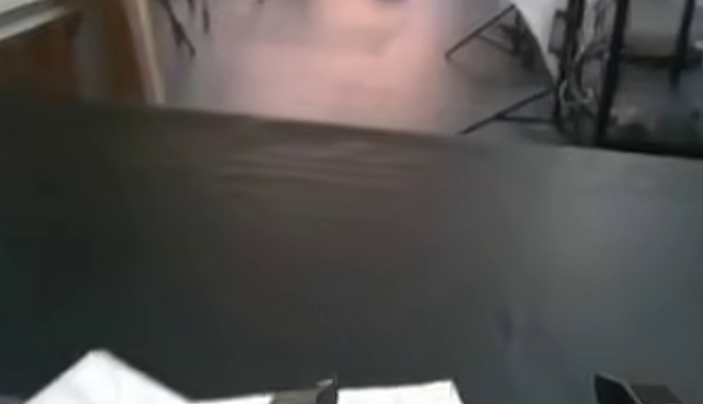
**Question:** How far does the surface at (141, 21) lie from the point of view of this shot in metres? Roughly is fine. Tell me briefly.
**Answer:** The depth is 1.13 metres.

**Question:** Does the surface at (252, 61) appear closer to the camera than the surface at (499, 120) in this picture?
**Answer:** No.

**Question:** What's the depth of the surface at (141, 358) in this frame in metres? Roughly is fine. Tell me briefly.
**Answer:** Approximately 0.35 metres.

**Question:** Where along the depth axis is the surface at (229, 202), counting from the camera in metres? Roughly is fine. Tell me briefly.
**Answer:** 0.49 metres from the camera.

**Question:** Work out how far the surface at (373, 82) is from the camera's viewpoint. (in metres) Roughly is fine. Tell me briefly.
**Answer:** The camera is 3.13 metres from the surface at (373, 82).

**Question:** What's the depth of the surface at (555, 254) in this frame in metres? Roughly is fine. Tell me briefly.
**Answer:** It's roughly 0.42 metres from the lens.

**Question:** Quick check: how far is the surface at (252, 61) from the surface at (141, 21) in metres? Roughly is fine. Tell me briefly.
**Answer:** approx 2.27 metres

